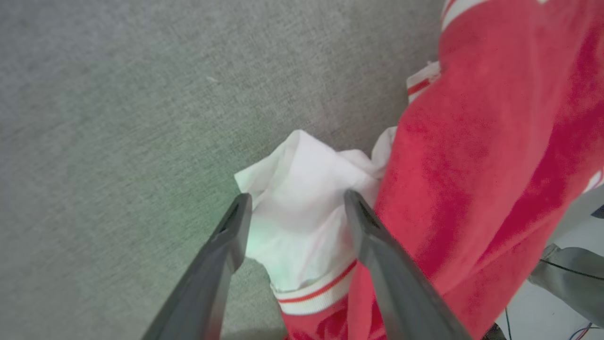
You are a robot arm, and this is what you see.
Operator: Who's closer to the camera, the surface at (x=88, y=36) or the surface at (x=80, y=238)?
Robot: the surface at (x=88, y=36)
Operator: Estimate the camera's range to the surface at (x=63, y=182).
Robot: about 11.3 centimeters
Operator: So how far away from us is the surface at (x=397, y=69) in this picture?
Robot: about 12.1 centimeters
